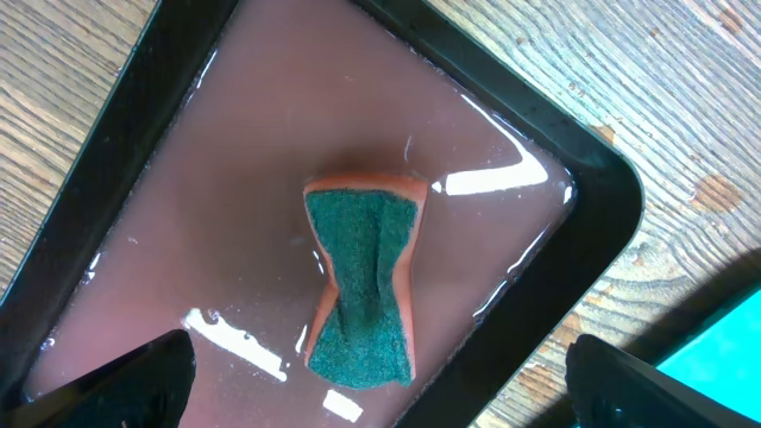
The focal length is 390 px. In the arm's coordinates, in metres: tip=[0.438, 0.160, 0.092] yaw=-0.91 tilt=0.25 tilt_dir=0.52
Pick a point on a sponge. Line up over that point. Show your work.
Sponge: at (362, 285)
Spot straight below the gripper: (374, 263)
Error right in the image ≈ -0.006 m
Error up in the image ≈ -0.011 m
Image right, in the arm's axes = (cos(yaw), sin(yaw)) = (cos(-0.91), sin(-0.91)) = (0.614, -0.790)
Image up, in the arm's axes = (-sin(yaw), cos(yaw)) = (0.790, 0.614)
Move = error right * image right + error up * image up = -0.006 * (0.614, -0.790) + (-0.011) * (0.790, 0.614) = (-0.012, -0.002) m
Goal = tip + move = (0.438, 0.160) + (-0.012, -0.002) = (0.426, 0.158) m
Distance to move = sqrt((-0.012)^2 + (-0.002)^2) = 0.012 m
Lined up already (within 0.02 m)? 0.012 < 0.02, so yes
